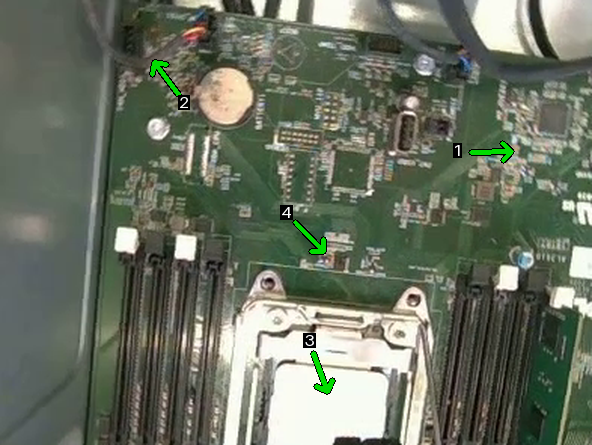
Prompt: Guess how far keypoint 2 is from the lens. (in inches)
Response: 8.2 inches

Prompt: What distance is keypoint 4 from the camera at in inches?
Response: 9.0 inches

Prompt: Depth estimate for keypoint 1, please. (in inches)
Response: 8.8 inches

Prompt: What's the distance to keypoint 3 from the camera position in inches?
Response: 8.8 inches

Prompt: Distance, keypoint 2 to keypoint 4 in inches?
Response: 3.6 inches

